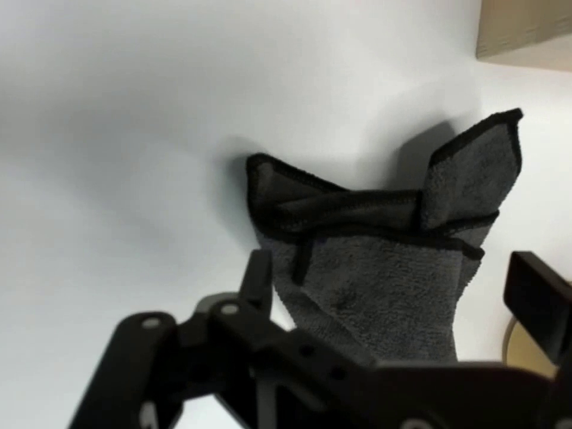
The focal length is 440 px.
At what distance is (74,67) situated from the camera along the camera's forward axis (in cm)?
21.4

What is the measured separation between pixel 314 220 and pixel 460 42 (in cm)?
13.9

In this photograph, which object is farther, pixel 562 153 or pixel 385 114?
pixel 562 153

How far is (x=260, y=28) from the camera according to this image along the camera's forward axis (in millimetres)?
227

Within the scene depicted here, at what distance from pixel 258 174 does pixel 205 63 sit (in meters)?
0.063

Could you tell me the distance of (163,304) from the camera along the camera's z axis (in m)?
0.241

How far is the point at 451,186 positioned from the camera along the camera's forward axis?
0.217 m

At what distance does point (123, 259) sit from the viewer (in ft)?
0.762

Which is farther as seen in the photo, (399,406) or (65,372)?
(65,372)

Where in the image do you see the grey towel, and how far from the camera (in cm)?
(385, 292), 21.2 cm

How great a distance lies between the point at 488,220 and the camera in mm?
231

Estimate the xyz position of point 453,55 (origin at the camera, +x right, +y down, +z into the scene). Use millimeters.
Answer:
(97, -92, 249)

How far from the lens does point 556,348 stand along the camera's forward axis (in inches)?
4.99

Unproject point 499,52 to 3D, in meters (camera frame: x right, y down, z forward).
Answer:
(0.114, -0.087, 0.229)

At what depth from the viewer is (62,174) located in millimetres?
219

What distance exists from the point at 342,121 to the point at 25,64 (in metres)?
0.158

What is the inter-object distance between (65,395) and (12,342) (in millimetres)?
40

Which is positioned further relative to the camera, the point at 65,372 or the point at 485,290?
the point at 485,290
